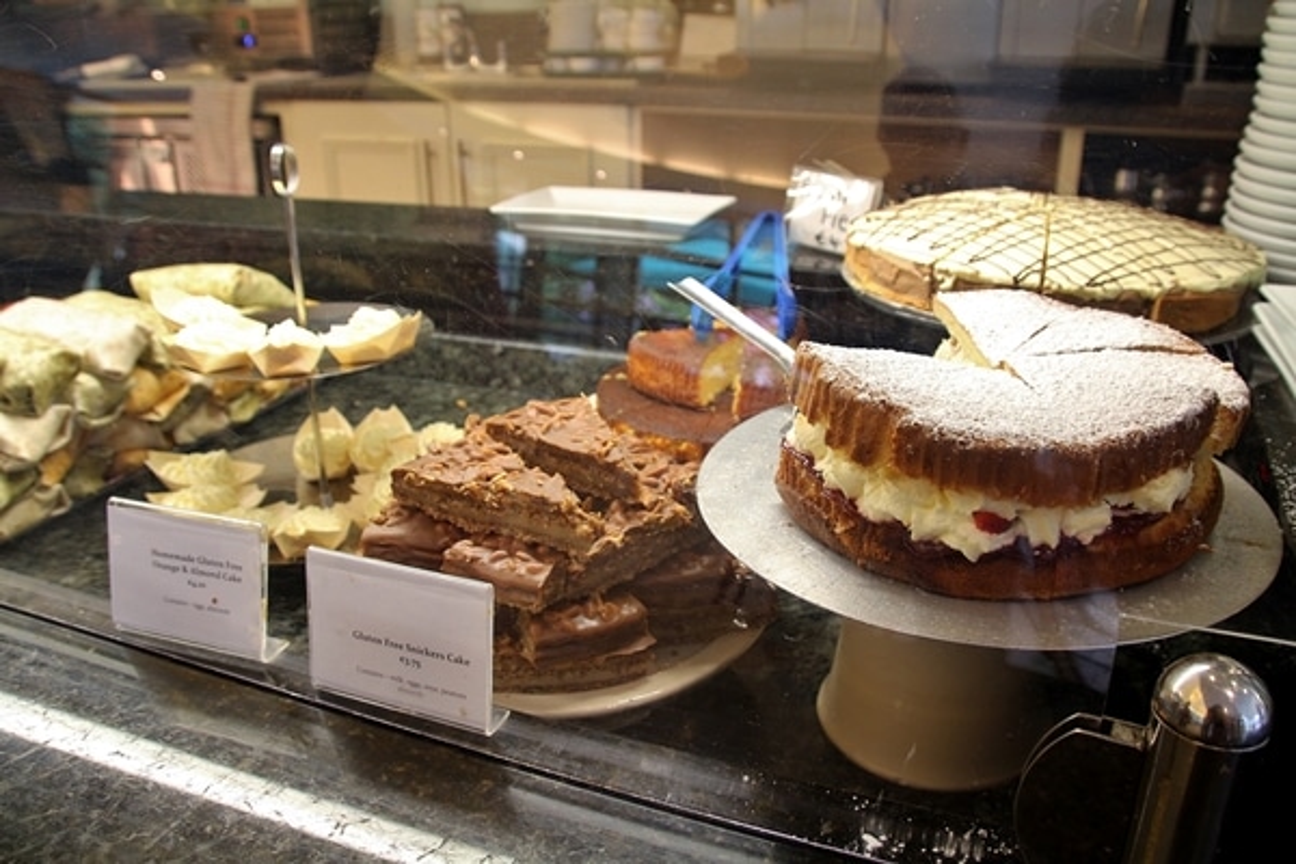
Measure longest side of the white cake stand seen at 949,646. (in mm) ~292 mm
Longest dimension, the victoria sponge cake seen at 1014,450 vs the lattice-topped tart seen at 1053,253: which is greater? The lattice-topped tart
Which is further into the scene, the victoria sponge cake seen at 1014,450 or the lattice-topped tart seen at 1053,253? The lattice-topped tart
